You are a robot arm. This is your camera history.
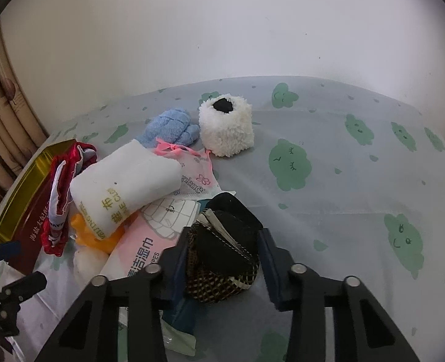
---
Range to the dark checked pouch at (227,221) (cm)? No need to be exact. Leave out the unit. 10
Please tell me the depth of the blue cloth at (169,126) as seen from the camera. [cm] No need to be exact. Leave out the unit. 22
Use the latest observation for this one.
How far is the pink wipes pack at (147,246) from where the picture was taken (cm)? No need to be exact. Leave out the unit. 12
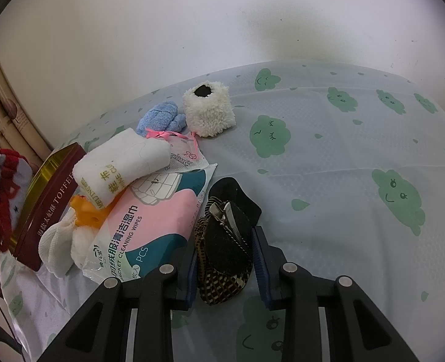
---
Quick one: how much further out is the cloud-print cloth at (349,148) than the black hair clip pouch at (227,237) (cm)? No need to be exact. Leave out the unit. 5
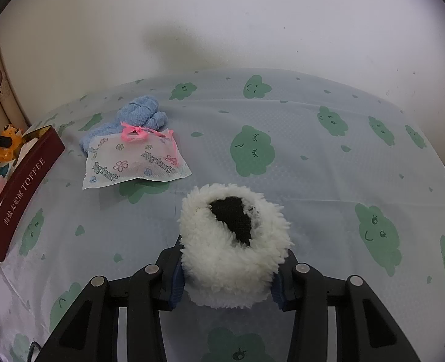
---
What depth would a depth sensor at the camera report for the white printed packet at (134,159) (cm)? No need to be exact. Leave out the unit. 16
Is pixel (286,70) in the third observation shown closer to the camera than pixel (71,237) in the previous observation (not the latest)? No
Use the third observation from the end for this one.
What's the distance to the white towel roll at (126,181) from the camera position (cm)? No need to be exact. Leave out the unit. 12
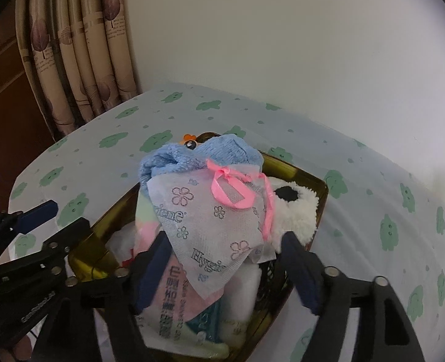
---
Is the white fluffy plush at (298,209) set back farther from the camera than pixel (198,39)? No
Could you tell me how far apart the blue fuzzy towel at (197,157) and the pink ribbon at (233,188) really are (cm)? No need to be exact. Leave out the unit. 3
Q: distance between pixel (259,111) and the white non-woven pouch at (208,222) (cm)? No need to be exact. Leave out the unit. 33
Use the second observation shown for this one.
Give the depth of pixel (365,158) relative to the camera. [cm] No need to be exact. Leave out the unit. 14
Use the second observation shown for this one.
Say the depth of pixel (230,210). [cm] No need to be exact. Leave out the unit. 11
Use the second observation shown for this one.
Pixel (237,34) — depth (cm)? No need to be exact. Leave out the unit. 28
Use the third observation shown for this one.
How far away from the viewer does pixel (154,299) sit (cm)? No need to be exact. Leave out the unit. 6
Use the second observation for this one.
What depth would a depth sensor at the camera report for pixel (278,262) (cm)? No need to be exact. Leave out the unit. 8
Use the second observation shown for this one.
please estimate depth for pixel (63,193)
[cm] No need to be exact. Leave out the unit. 23
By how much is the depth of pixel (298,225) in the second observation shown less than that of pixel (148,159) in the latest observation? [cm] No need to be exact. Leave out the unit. 2
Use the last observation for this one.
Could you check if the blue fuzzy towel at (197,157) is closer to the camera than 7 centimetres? No
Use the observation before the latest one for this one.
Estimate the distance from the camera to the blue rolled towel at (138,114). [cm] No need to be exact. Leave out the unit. 20
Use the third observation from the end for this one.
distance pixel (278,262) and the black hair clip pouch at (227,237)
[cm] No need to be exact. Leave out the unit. 3
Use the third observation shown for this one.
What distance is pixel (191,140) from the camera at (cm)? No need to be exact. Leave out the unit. 20
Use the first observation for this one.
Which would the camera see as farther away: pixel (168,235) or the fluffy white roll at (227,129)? fluffy white roll at (227,129)
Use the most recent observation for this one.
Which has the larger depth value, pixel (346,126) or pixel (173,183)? pixel (346,126)
